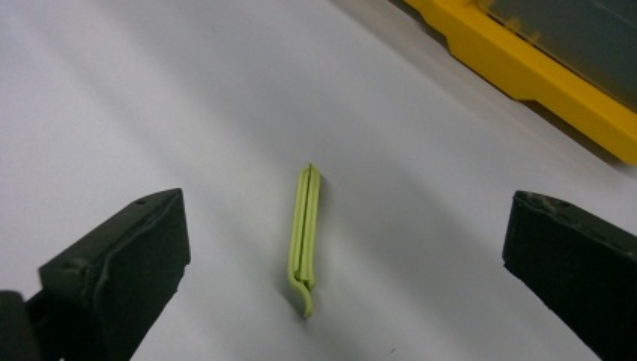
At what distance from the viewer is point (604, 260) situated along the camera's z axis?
6.4 cm

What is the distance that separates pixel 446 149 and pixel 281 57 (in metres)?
0.111

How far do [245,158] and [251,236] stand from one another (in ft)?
0.135

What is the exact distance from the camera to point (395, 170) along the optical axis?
174 millimetres

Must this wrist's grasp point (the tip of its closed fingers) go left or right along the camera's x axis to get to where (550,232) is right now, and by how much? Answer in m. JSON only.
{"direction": "right", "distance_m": 0.045}

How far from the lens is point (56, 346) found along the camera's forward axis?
5.4 centimetres

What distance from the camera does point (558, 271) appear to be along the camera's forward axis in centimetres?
7.4

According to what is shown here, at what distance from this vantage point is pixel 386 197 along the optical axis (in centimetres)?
16.7

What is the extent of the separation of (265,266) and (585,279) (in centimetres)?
11.4

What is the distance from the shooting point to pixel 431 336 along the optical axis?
0.465 ft

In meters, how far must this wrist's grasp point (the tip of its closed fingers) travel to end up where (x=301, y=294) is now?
0.048

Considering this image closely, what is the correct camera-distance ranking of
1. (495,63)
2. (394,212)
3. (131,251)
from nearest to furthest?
(131,251), (394,212), (495,63)

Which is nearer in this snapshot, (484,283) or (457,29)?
(484,283)

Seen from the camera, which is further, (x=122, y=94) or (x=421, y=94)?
(x=421, y=94)

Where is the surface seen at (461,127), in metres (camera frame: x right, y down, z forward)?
(0.084, -0.031, 0.190)

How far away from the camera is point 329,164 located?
0.562 feet

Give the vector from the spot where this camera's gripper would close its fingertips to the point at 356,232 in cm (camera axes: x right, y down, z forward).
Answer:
(1.0, 1.9, 4.5)

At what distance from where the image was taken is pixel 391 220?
0.162m

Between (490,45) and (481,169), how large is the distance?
0.238 ft

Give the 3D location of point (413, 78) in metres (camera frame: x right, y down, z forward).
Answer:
(0.059, -0.062, 0.202)

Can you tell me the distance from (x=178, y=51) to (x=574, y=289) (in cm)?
21.0

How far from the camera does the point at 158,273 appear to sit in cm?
7.3

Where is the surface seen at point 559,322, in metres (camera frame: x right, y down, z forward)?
(0.112, 0.066, 0.150)

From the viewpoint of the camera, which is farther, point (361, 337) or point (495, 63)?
point (495, 63)

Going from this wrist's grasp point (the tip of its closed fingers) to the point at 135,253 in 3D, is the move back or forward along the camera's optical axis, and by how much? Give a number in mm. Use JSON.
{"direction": "back", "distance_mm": 47}

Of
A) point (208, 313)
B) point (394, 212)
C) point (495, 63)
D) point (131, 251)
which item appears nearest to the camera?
point (131, 251)

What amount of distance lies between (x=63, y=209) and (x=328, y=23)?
0.182m
